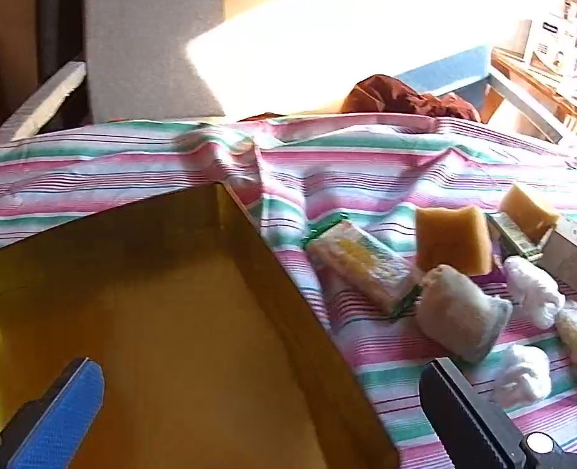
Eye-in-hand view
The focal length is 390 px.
[request] At what distance from the camera does point (309, 343) appear?
[A] 26.0 cm
[B] 15.7 cm
[reply] A
[request] Need depth of point (364, 146) from the camera.
[A] 47.0 cm
[B] 25.7 cm
[reply] A
[request] Please tell me the depth of point (306, 151) as seen from the camera.
[A] 21.7 cm
[B] 46.8 cm
[reply] B
[request] Distance, point (124, 146) to point (381, 77)?
[A] 110.2 cm
[B] 51.0 cm
[reply] B
[request] Compute the depth of point (381, 77) in camera coordinates.
[A] 50.7 cm
[B] 99.8 cm
[C] 139.9 cm
[D] 71.1 cm
[reply] D
[request] How far away does point (518, 272) sit from the point where this was shot?
[A] 102.1 cm
[B] 56.9 cm
[C] 31.7 cm
[reply] C
[request] Please report the distance between the lens and point (250, 134).
[A] 27.8 cm
[B] 15.1 cm
[C] 94.1 cm
[D] 51.2 cm
[reply] D
